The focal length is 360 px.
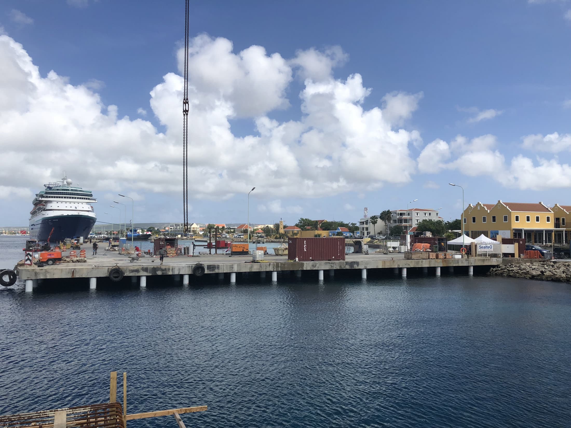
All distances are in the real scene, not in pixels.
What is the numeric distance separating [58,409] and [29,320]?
2143 cm

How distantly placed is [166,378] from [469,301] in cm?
2914

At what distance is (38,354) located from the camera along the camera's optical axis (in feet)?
65.5

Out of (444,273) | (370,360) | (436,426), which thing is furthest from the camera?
(444,273)

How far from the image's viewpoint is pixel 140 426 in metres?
13.7

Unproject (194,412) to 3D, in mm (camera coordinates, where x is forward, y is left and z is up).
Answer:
(12969, 3244, -7086)

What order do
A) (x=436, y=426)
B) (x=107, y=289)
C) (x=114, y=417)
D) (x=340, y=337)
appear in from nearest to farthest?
(x=114, y=417)
(x=436, y=426)
(x=340, y=337)
(x=107, y=289)

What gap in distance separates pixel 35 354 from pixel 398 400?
1913 cm

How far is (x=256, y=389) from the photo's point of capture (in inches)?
647

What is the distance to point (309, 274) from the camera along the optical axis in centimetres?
5275

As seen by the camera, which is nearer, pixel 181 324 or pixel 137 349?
pixel 137 349

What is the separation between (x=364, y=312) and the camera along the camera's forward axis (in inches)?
1207

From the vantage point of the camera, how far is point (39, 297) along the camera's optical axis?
34750mm

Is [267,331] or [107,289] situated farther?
[107,289]

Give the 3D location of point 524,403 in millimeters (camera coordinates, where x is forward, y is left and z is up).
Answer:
(15219, -10015, -7945)

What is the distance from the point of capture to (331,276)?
5081 centimetres

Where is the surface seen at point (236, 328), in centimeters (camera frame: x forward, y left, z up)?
(2558, 343, -805)

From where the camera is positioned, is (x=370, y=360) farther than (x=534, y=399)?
Yes

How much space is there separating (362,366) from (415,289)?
83.6 ft

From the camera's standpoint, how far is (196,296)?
37.0 m

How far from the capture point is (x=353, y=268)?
4900cm

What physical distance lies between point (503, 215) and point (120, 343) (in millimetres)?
80881

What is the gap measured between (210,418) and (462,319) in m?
21.9
